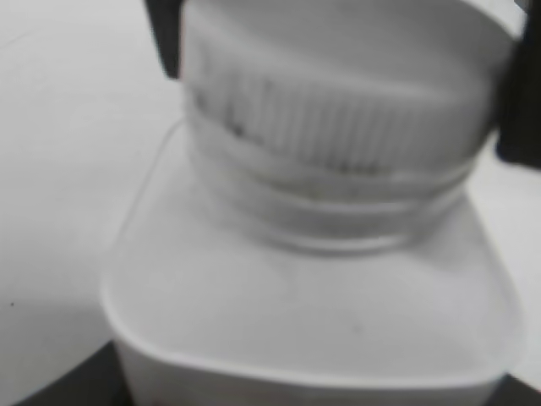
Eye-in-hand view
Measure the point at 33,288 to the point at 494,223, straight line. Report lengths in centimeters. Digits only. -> 19.6
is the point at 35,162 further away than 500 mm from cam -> no
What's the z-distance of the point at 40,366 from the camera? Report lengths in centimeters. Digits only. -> 13.7
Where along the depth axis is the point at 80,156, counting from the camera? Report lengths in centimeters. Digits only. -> 21.2
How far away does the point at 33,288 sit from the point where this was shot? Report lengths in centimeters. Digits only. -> 15.7
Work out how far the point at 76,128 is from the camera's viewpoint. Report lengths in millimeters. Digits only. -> 227
